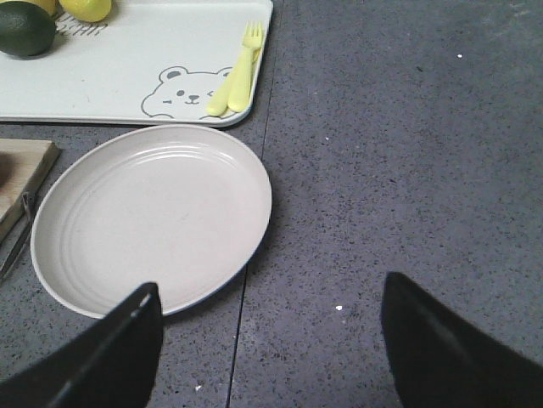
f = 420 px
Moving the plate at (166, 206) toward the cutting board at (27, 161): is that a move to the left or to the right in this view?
left
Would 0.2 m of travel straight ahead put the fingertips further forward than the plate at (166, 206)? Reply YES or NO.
NO
